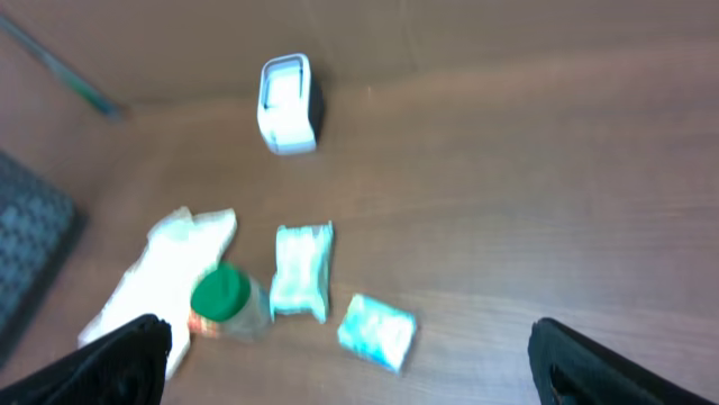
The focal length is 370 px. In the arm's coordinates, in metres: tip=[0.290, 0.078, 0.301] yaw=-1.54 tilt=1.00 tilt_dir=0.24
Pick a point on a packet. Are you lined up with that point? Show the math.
Packet: at (378, 327)
Spot straight below the gripper: (456, 394)
Error right in the image ~ -0.069 m
Error up in the image ~ 0.061 m
Image right, in the arm's axes = (cos(yaw), sin(yaw)) = (cos(-1.54), sin(-1.54)) = (0.031, -1.000)
Image up, in the arm's axes = (-sin(yaw), cos(yaw)) = (1.000, 0.031)
Move = error right * image right + error up * image up = -0.069 * (0.031, -1.000) + 0.061 * (1.000, 0.031) = (0.059, 0.071) m
Goal = tip + move = (0.290, 0.078) + (0.059, 0.071) = (0.349, 0.149) m
Distance to move = sqrt(0.059**2 + 0.071**2) = 0.092 m
Lined up (within 0.02 m)? 0.092 >= 0.02, so no
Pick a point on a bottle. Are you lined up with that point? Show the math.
Bottle: at (230, 299)
Spot straight below the gripper: (456, 394)
Error right in the image ~ -0.219 m
Error up in the image ~ 0.090 m
Image right, in the arm's axes = (cos(yaw), sin(yaw)) = (cos(-1.54), sin(-1.54)) = (0.031, -1.000)
Image up, in the arm's axes = (-sin(yaw), cos(yaw)) = (1.000, 0.031)
Move = error right * image right + error up * image up = -0.219 * (0.031, -1.000) + 0.090 * (1.000, 0.031) = (0.083, 0.222) m
Goal = tip + move = (0.290, 0.078) + (0.083, 0.222) = (0.373, 0.300) m
Distance to move = sqrt(0.083**2 + 0.222**2) = 0.237 m
Lined up (within 0.02 m)? 0.237 >= 0.02, so no
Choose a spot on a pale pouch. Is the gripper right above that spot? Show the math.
Pale pouch: at (300, 281)
Spot straight below the gripper: (456, 394)
Error right in the image ~ -0.165 m
Error up in the image ~ 0.121 m
Image right, in the arm's axes = (cos(yaw), sin(yaw)) = (cos(-1.54), sin(-1.54)) = (0.031, -1.000)
Image up, in the arm's axes = (-sin(yaw), cos(yaw)) = (1.000, 0.031)
Move = error right * image right + error up * image up = -0.165 * (0.031, -1.000) + 0.121 * (1.000, 0.031) = (0.116, 0.169) m
Goal = tip + move = (0.290, 0.078) + (0.116, 0.169) = (0.406, 0.247) m
Distance to move = sqrt(0.116**2 + 0.169**2) = 0.205 m
Lined up (within 0.02 m)? 0.205 >= 0.02, so no
